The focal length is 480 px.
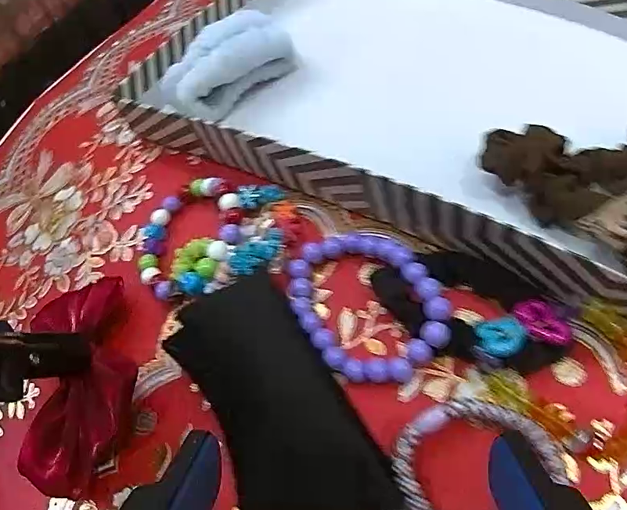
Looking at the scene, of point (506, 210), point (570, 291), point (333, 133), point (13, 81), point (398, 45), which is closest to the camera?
point (570, 291)

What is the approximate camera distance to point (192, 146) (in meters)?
0.26

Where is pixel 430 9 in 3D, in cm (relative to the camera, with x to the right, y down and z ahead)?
(8.0, -17.9, 31.0)

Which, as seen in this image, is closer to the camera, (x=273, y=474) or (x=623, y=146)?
(x=273, y=474)

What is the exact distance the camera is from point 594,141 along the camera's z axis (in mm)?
218

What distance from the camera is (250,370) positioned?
16.6 centimetres

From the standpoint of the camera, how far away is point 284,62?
0.29 meters

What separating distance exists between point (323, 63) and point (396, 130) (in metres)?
0.08

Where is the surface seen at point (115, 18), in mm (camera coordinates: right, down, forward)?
(-252, -305, 525)

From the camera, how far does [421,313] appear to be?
0.592 feet

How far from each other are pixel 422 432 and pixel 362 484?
0.101 ft

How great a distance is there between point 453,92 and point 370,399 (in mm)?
176

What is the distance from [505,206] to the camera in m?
0.21

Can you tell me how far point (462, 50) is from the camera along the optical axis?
0.28 m

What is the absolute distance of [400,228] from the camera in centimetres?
21.0

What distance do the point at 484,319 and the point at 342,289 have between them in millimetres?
62

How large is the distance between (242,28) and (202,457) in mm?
251

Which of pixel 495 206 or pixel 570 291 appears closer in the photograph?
pixel 570 291

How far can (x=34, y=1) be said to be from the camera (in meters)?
0.43

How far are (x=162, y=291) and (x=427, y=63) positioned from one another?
0.659 ft

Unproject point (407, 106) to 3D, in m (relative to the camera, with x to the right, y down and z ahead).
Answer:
(0.051, -0.083, 0.256)

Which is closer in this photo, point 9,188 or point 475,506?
point 475,506

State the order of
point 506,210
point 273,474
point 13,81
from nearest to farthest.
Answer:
point 273,474
point 506,210
point 13,81
